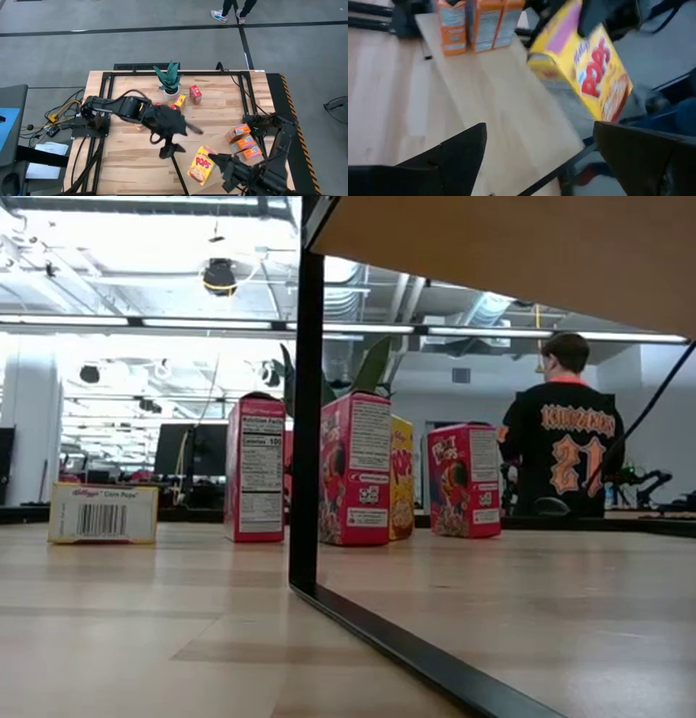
the yellow box at (582,60) up/down from approach axis (gripper frame)	3.2 cm up
viewer distance to the yellow box at (582,60)	17.3 cm
side shift to align with the yellow box at (582,60)	4.7 cm to the right
